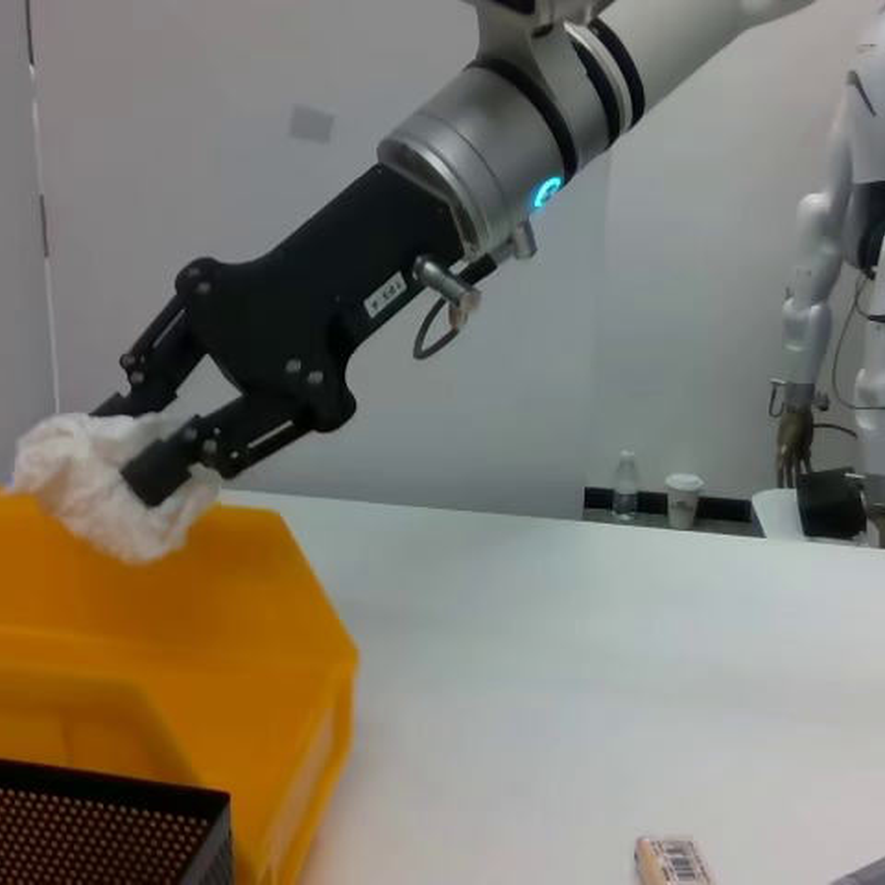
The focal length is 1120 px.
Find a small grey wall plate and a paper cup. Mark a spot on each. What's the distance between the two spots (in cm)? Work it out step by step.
Small grey wall plate: at (310, 124), depth ≈ 77.1 cm
Paper cup: at (683, 500), depth ≈ 279.8 cm
Offset in the image plane ≈ 91.5 cm
Depth offset = 279.8 - 77.1 = 202.7 cm
Total distance = √(offset in the image plane² + depth offset²) = √(91.5² + 202.7²) = 222.4 cm
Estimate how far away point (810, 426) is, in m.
2.282
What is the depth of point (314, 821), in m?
0.408
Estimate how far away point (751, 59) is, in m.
2.436
